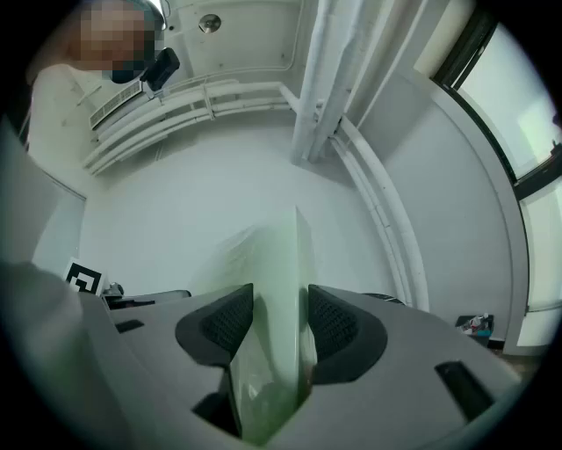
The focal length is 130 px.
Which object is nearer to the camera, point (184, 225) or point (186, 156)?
point (184, 225)

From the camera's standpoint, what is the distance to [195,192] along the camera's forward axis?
3.510ft

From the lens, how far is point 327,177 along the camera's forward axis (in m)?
1.25

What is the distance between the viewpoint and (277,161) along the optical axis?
4.110 feet

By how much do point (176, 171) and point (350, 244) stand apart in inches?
72.14

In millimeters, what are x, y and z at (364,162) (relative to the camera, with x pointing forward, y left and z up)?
(865, -631, 463)

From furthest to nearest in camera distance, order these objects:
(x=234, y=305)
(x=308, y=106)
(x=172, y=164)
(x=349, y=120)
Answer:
(x=172, y=164), (x=349, y=120), (x=308, y=106), (x=234, y=305)

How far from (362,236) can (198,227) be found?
1419 mm

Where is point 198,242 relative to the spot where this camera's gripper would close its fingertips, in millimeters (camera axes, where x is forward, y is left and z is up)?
(842, 662, -100)

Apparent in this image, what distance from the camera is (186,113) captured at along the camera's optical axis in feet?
3.13

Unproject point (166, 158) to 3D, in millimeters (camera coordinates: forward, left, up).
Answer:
(1152, 1333, 741)

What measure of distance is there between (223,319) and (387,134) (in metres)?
1.22

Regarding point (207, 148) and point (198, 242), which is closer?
point (198, 242)

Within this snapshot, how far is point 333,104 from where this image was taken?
0.70m

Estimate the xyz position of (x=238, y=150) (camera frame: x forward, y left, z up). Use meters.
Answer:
(1.251, 0.456, 0.754)

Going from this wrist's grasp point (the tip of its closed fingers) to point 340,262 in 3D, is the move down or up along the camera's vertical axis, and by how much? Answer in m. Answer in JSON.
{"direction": "down", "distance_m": 0.272}

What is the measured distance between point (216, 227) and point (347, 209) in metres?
1.16

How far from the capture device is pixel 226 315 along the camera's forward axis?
2.61 inches

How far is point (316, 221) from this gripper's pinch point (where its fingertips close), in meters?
1.04

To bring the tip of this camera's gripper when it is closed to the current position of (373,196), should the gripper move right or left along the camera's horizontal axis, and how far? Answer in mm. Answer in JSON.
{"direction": "right", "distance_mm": 640}

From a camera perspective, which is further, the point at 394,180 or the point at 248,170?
the point at 248,170

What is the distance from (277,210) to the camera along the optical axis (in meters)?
1.10

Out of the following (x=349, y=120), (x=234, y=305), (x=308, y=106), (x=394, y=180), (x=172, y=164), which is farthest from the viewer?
(x=172, y=164)

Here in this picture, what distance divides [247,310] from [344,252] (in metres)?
1.12

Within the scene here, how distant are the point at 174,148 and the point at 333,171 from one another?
6.115ft

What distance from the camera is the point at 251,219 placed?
41.33 inches

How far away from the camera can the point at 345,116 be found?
2.664 feet
